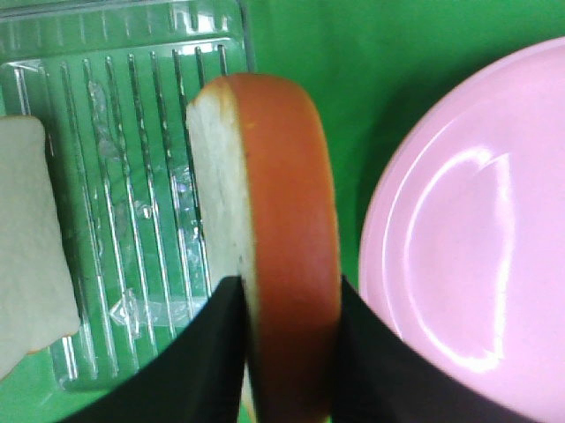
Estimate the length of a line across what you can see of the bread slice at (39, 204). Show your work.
True span: about 10.3 cm
Edge pixels: (39, 122), (39, 349)
Span in pixels = 349 - 122 = 227 px
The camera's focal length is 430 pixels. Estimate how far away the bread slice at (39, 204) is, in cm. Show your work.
Depth = focal length * true span / span in pixels = 430 * 10.3 / 227 = 19.5 cm
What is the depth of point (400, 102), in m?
0.214
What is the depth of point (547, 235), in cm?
21.6
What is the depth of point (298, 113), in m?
0.091
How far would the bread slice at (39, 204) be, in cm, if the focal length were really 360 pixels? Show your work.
Depth = focal length * true span / span in pixels = 360 * 10.3 / 227 = 16.3 cm
